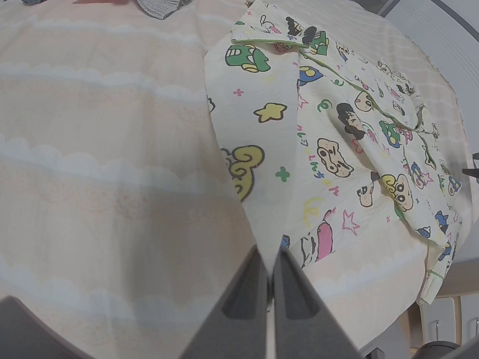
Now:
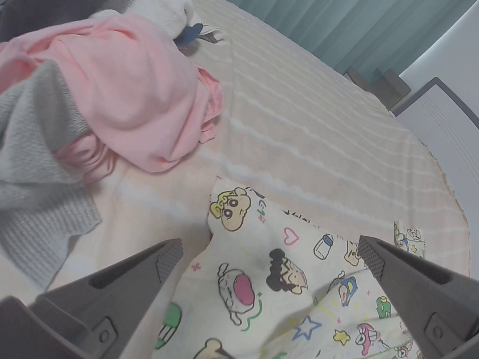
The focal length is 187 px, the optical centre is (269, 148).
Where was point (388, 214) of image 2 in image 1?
[372, 56]
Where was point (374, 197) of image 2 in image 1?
[357, 43]
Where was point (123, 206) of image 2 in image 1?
out of view
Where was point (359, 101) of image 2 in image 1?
[340, 1]
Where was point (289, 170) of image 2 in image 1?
[288, 8]
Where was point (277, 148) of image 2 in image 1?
[277, 0]
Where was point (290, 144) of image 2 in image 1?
[285, 1]
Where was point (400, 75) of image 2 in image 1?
out of view
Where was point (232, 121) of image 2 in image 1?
out of view
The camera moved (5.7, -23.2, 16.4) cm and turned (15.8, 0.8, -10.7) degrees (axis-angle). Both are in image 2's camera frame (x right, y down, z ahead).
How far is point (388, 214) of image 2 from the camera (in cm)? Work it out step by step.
In image 1: (372, 56)
Lens distortion: too large to triangulate
Depth ≈ 37.9 cm
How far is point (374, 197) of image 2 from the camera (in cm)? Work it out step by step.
In image 1: (357, 43)
Lens distortion: too large to triangulate
Depth ≈ 38.5 cm
